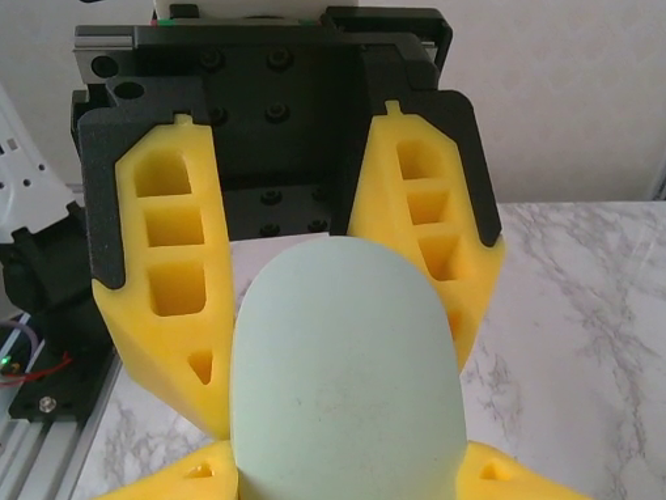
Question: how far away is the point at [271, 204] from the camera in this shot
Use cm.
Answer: 16 centimetres.

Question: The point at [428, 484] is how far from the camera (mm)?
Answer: Its depth is about 79 millimetres.

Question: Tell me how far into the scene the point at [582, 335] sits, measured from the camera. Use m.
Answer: The depth is 0.52 metres.

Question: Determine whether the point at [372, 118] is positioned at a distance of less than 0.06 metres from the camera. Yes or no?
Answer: No

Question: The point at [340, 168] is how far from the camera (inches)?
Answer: Approximately 6 inches.

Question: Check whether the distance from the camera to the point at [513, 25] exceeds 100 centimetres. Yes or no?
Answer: No

